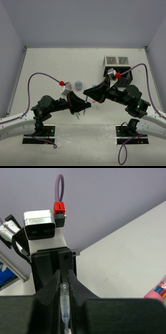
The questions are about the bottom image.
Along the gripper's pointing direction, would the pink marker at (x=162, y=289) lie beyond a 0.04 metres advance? Yes.
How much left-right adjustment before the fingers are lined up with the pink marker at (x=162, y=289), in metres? 0.279 metres right, roughly.
